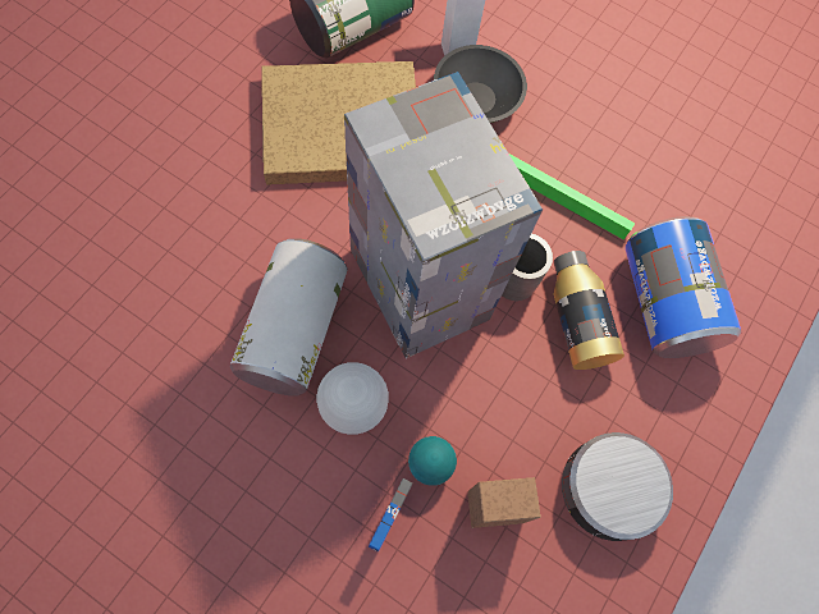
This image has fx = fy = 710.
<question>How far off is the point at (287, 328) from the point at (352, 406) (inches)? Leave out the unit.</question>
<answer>3.2</answer>
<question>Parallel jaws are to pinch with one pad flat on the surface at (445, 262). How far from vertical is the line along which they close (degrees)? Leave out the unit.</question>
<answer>90</answer>
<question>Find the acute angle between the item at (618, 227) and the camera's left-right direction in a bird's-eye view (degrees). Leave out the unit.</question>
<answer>32</answer>
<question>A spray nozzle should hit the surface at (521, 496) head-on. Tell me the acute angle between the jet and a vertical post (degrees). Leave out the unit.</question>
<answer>0</answer>
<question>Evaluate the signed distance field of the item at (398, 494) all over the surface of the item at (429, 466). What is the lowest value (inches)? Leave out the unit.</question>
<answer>0.3</answer>
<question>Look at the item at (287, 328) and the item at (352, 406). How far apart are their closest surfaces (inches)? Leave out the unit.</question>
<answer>0.3</answer>
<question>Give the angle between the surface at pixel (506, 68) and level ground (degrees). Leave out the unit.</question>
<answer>51</answer>
